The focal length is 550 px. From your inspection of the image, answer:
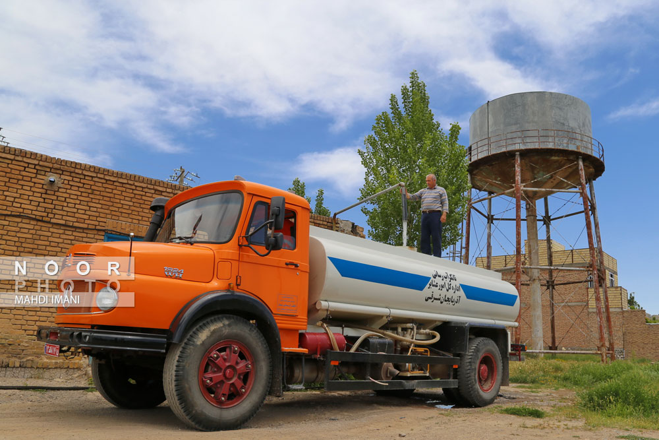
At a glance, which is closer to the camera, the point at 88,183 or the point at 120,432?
the point at 120,432

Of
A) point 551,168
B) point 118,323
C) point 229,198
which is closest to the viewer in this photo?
point 118,323

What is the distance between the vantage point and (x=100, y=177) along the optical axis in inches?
447

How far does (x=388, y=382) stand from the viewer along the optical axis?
8.38m

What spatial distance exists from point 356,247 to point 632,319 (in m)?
32.1

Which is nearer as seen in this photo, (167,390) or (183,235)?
(167,390)

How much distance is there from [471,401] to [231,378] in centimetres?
529

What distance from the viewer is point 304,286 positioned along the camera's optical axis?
730 centimetres

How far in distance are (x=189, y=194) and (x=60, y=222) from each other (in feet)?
15.3

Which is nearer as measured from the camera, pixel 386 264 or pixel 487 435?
pixel 487 435

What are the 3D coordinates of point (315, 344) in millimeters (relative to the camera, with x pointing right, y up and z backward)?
(-191, -1669, -7453)

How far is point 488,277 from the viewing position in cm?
1127

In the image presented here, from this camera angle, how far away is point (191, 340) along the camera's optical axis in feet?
19.5

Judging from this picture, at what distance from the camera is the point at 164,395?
8.04 meters

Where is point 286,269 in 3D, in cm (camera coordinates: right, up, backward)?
(-55, -63, -707)

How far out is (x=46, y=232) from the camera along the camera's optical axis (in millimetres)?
10555

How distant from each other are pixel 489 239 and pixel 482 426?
17.2 m

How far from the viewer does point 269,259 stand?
22.6 feet

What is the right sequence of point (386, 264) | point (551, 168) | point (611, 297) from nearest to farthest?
point (386, 264), point (551, 168), point (611, 297)

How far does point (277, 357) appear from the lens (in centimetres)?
674

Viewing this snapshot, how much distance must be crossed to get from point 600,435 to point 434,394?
562cm

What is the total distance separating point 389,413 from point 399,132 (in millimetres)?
12974

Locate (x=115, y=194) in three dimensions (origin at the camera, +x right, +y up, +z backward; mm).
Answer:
(-4435, 519, -11477)
